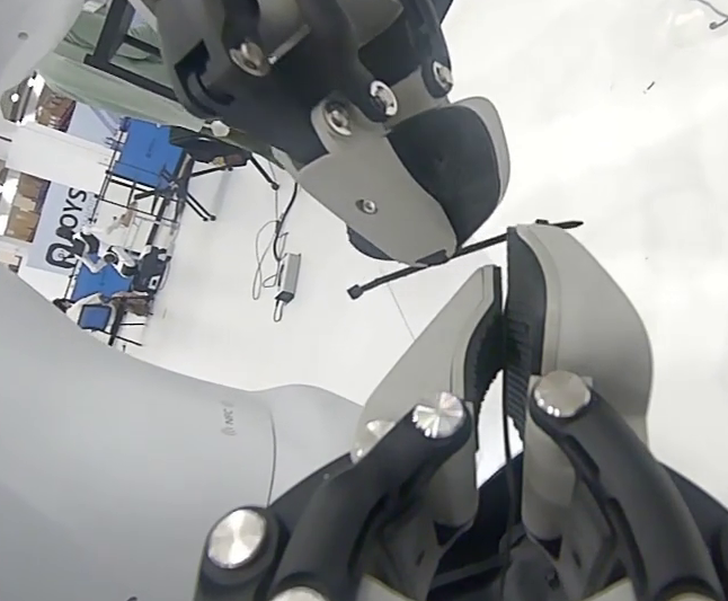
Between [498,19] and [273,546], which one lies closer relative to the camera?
[273,546]

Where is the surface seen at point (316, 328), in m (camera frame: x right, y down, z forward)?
(-0.175, 0.120, 2.425)

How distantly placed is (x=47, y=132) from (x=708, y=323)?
5.285 meters

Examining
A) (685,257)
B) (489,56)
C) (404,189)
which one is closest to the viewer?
(404,189)

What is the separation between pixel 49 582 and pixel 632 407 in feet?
1.303

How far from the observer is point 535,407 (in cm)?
8.4

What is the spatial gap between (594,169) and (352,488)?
16.20 inches

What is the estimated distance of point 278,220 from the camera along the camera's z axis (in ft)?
10.771

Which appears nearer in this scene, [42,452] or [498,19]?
[42,452]

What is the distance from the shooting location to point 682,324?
0.315 metres

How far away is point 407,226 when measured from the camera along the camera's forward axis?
14.9 cm

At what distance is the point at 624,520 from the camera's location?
0.066m

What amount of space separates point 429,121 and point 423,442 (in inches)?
3.95

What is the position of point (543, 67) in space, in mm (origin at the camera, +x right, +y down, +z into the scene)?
(183, -236, 510)

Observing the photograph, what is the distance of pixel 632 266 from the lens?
14.15 inches

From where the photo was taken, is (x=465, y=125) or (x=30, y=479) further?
(x=30, y=479)

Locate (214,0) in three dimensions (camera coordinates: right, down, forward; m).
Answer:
(-0.030, -0.061, 0.113)

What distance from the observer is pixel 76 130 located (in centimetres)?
469.0

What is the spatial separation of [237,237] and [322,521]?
3916 mm

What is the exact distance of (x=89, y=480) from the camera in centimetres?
38.5

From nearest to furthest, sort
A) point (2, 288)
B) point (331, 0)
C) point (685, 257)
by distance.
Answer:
1. point (331, 0)
2. point (685, 257)
3. point (2, 288)

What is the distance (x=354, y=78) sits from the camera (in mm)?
130

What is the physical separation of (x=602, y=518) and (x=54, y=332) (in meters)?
0.428
